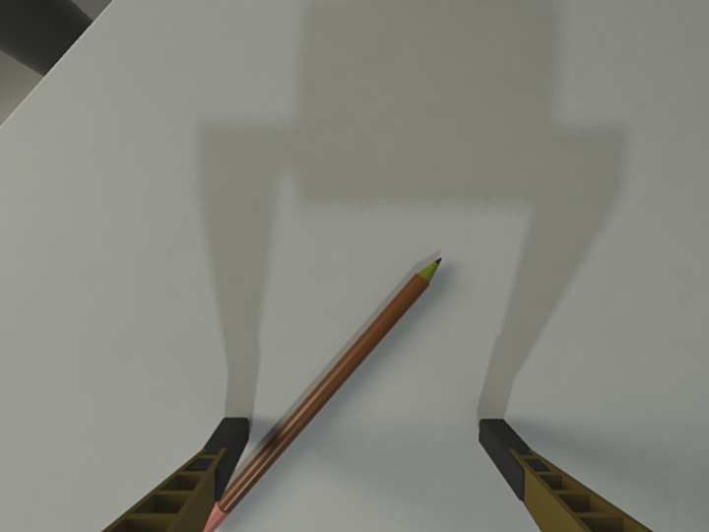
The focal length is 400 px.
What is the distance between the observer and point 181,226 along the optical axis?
0.491 feet

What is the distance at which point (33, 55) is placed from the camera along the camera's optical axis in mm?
409

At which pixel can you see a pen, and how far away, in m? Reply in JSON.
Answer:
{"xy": [321, 395], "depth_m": 0.149}

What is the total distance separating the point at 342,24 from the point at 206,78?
5.5 centimetres

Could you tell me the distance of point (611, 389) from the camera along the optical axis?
0.535 feet

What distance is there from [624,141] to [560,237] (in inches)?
1.81

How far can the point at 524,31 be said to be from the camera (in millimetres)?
153

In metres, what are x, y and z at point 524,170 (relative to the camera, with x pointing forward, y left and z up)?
(0.156, -0.067, 0.037)

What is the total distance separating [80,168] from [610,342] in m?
0.216

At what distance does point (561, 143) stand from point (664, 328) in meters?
0.087

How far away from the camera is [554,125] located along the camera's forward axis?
0.512 feet

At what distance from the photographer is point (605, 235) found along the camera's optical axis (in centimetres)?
16.0

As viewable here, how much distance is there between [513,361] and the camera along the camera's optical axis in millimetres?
160

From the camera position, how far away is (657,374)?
16.4 centimetres

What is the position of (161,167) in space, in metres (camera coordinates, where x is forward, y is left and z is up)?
(0.148, 0.072, 0.037)
